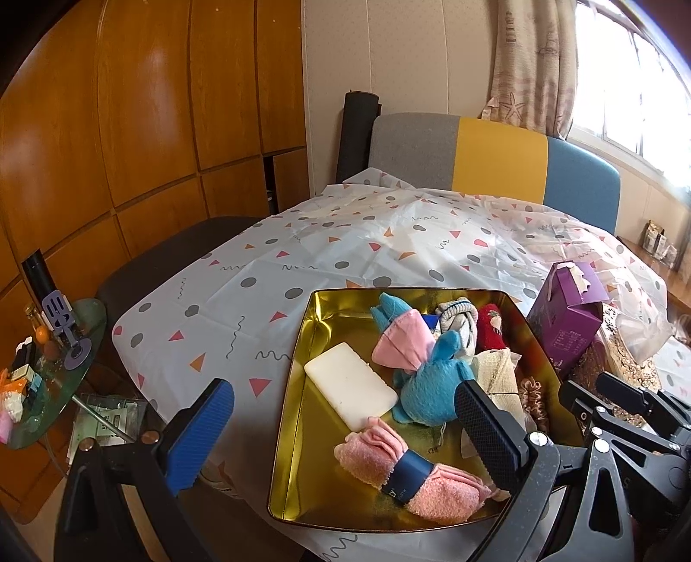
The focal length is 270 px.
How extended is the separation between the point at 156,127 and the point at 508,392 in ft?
3.707

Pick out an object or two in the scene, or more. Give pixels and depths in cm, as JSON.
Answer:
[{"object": "tabletop", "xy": [302, 242], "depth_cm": 57.4}, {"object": "white sponge", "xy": [350, 385], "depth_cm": 26.6}, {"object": "rolled pink towel", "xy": [389, 467], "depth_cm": 17.2}, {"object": "blue plush toy", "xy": [432, 381], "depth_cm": 21.7}]

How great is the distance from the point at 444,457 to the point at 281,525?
165 millimetres

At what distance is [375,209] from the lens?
0.699 metres

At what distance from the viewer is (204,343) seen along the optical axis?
1.142 feet

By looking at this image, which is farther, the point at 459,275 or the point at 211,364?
the point at 459,275

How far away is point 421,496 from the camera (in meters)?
0.154

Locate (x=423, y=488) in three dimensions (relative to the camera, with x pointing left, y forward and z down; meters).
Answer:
(-0.060, 0.157, 0.139)

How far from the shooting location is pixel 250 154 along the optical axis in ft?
3.441

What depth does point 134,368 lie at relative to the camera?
316 mm

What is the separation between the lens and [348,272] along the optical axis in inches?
18.83

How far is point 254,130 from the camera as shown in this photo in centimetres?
101.2

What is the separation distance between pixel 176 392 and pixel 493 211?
102.5cm

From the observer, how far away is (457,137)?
83.2 centimetres

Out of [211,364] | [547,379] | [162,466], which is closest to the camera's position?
[162,466]

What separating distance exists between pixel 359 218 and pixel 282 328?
386mm

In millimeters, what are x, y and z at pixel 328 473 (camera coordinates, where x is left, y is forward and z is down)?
(14, 205, 155)

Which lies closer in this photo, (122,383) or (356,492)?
(356,492)
